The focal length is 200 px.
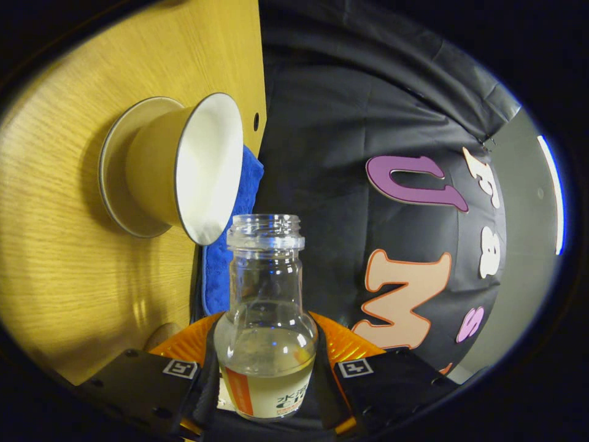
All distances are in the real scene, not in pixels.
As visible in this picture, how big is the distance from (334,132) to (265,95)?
0.242m

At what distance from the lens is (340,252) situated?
44.6cm

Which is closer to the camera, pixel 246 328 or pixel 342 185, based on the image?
pixel 246 328

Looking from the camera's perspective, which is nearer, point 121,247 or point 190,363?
point 190,363

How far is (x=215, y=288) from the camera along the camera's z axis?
0.234 meters

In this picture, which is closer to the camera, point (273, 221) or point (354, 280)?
point (273, 221)

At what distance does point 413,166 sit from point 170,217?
62.1 centimetres

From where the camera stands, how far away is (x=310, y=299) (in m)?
0.412

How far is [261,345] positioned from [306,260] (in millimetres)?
370

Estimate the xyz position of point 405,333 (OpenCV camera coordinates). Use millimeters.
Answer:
(307, 325, 373)

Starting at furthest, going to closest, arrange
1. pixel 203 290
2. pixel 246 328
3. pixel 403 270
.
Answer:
pixel 403 270, pixel 203 290, pixel 246 328

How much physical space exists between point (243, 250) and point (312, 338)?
66 millimetres

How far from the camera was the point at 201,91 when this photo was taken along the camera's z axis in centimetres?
16.2

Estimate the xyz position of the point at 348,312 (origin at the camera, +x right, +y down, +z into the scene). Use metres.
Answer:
(0.134, 0.239, 0.399)

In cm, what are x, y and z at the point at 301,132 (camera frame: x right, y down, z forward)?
(2.7, -27.8, 49.6)

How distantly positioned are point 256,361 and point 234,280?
5.1 cm

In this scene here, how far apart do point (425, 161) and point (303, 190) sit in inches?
16.78

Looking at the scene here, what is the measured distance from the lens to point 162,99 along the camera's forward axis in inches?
3.28

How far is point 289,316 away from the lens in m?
0.091

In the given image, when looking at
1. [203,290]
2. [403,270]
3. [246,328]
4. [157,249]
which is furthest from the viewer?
[403,270]

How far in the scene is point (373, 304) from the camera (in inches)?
15.68

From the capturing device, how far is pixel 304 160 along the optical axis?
1.680 ft

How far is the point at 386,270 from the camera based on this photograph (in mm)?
419
